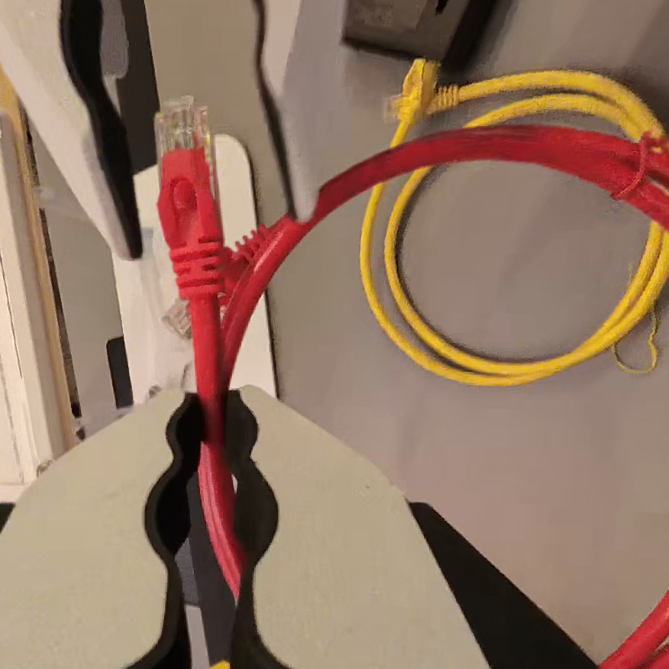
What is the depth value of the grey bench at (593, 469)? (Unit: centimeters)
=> 34.4 centimeters, roughly.
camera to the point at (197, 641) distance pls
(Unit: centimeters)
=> 51.9 centimeters.
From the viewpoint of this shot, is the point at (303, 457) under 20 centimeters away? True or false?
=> true
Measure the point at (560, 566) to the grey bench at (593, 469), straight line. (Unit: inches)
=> Best guess: 2.3 inches.
